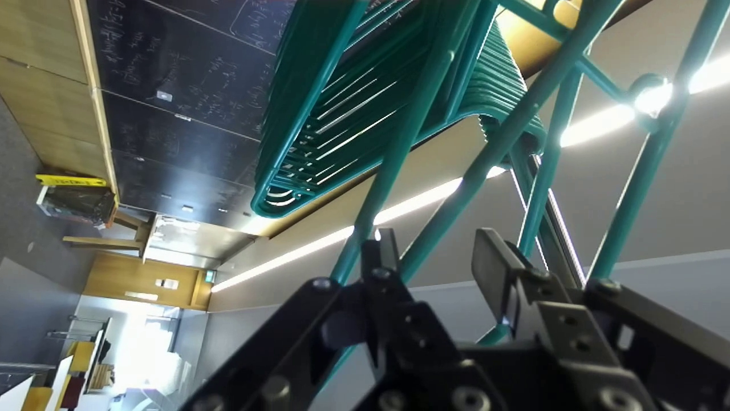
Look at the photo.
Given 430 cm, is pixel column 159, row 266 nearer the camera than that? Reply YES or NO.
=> NO
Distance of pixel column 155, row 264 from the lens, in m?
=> 7.180 m
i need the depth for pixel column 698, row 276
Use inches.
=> 48.8 in
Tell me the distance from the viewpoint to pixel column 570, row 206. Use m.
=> 1.679 m
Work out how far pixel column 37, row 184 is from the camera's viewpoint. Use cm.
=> 395.9 cm
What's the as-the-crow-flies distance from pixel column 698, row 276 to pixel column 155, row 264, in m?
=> 7.701 m
